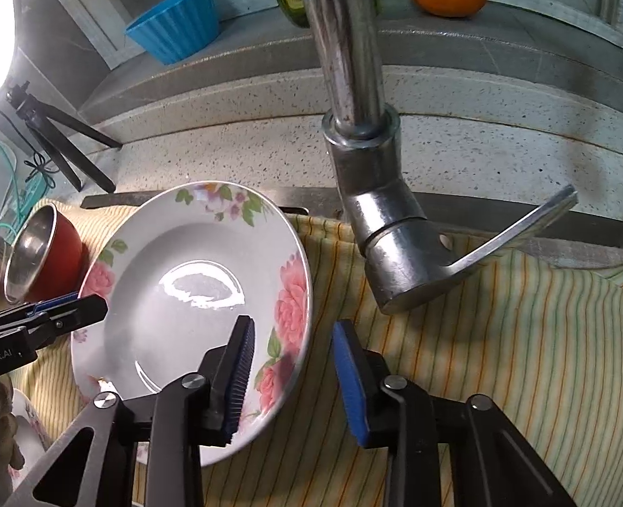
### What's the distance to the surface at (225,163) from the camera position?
The z-distance from the camera to the surface at (225,163) is 276 mm.

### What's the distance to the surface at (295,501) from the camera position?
The z-distance from the camera to the surface at (295,501) is 115 mm.

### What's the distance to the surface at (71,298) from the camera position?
The z-distance from the camera to the surface at (71,298) is 165 mm.

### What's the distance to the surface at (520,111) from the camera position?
The z-distance from the camera to the surface at (520,111) is 198 mm.

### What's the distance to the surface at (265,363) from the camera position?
The z-distance from the camera to the surface at (265,363) is 131 mm.

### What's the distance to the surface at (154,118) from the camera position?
The z-distance from the camera to the surface at (154,118) is 307 mm.

